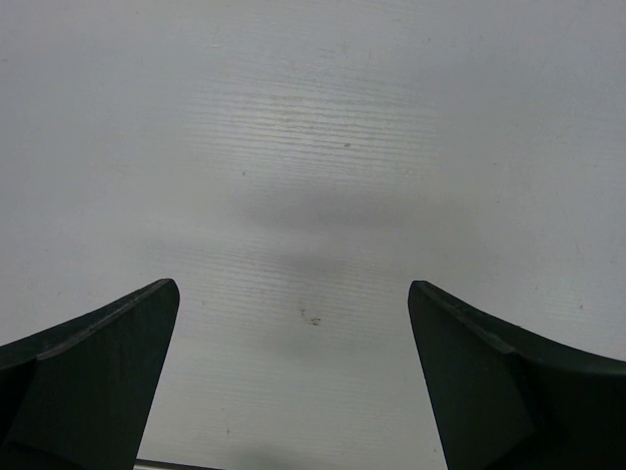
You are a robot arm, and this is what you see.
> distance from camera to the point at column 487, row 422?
8.6 centimetres.
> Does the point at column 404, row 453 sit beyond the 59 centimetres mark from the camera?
No.
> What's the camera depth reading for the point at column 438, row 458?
30.3 centimetres.
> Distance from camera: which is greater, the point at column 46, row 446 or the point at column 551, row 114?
The point at column 551, row 114.
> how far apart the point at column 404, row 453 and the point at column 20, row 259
33.0 centimetres.
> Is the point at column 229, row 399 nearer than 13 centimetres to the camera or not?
No.
